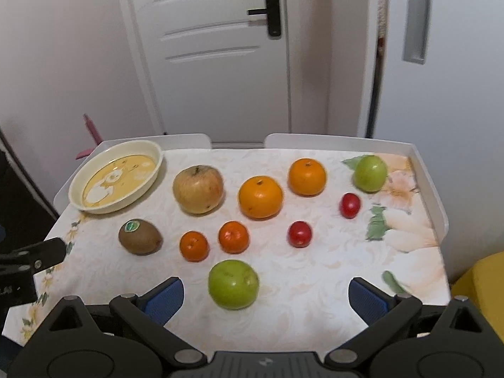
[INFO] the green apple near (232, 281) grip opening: 0.05 m
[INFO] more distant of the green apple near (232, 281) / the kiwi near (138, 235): the kiwi
